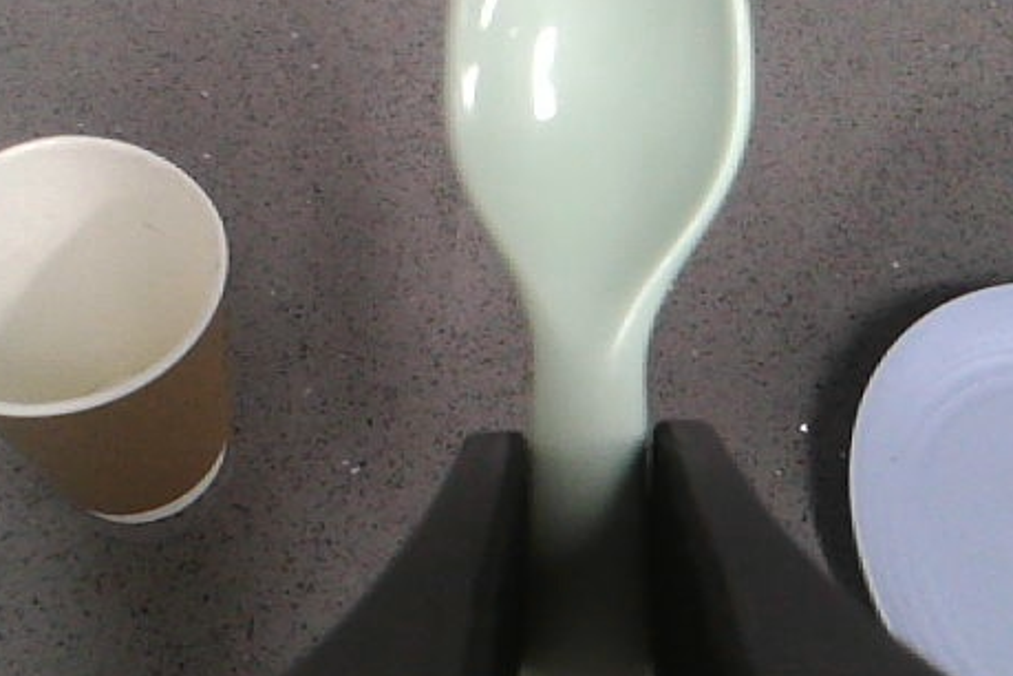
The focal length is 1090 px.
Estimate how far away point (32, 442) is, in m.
0.301
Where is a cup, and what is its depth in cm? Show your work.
Pixel: (65, 268)
Opposite edges: (66, 138), (66, 493)
Size in pixels = 493 - 138 = 355 px
True size ≈ 11.3 cm
Distance from the camera = focal length × true size / size in pixels = 1090 × 11.3 / 355 = 34.7 cm
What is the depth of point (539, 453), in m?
0.113
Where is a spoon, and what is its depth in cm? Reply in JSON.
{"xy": [599, 69], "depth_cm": 12.9}
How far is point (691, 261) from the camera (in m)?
0.487
